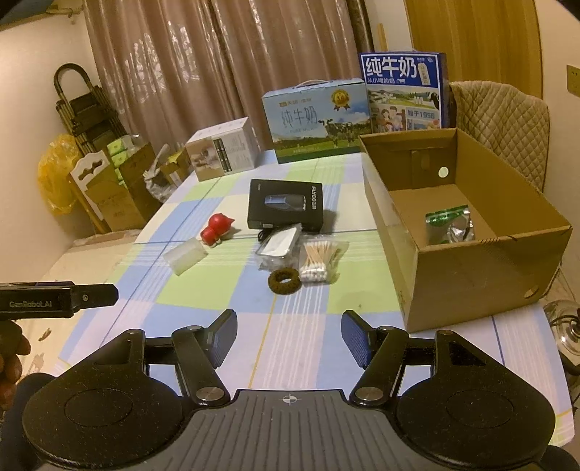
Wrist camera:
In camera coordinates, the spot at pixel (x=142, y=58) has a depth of 128 centimeters.
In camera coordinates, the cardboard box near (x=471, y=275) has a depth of 22 centimeters.
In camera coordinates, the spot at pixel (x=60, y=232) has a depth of 131 centimeters.
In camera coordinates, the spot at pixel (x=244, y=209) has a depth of 60 centimeters.
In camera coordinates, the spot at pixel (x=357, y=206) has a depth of 51 centimeters.
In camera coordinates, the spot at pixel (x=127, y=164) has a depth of 115 centimeters.
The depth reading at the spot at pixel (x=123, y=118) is 163 centimeters.
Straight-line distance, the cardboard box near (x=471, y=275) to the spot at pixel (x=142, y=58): 206 centimeters.
